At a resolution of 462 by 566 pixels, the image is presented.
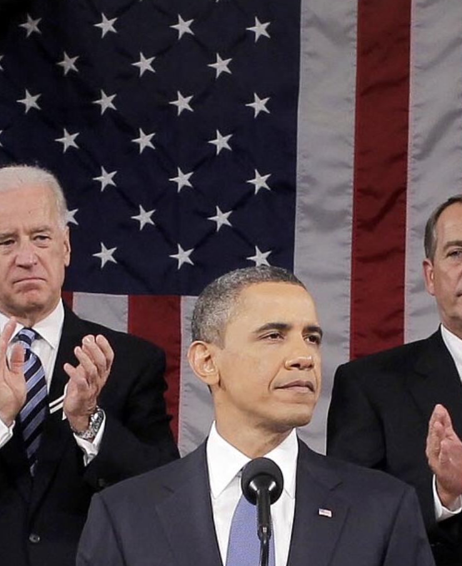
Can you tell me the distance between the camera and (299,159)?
537 inches

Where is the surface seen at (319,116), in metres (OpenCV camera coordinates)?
(0.32, -0.61, 13.67)

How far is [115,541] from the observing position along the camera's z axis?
319 inches

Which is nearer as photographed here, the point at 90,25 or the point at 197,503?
the point at 197,503

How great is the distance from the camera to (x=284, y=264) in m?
13.5

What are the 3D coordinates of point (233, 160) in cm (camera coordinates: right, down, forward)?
(1, -44, 1364)

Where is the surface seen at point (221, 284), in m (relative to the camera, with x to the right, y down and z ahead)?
(-0.02, 0.00, 8.73)

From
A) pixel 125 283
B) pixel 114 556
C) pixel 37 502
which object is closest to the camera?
pixel 114 556

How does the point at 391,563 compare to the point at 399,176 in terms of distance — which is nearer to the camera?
the point at 391,563

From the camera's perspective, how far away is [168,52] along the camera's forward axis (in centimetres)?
1370

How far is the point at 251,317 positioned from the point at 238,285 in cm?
15

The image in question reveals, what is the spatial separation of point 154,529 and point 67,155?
5.59 meters

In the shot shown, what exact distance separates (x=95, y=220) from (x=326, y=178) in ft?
2.80

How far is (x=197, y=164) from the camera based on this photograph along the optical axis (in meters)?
13.6

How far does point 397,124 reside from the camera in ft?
44.7

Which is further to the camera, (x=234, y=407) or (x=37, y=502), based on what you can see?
(x=37, y=502)

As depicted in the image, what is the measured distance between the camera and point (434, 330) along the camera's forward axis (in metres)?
13.4

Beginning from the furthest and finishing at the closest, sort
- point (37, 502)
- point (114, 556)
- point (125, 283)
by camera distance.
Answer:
point (125, 283) > point (37, 502) > point (114, 556)

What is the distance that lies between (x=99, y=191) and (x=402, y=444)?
11.6 feet

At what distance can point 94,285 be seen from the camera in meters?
13.5

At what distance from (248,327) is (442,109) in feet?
17.0

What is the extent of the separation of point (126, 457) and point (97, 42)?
3.98 meters

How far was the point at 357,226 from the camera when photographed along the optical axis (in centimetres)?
1354
